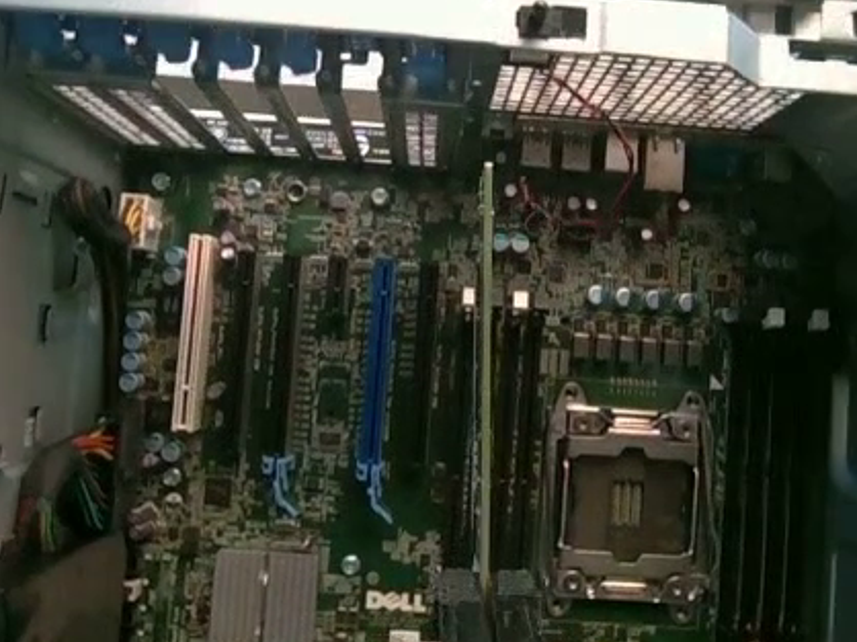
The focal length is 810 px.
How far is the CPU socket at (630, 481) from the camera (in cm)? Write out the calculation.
Physical size ≈ 8.3 cm
Edge pixels: (623, 600), (635, 411)
Size in pixels = √((635 - 623)² + (600 - 411)²) = 189 px
Depth = focal length · physical size / size in pixels = 810 · 8.3 / 189 = 35.6 cm
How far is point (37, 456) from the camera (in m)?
0.300
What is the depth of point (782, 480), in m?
0.365
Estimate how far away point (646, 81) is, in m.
0.289
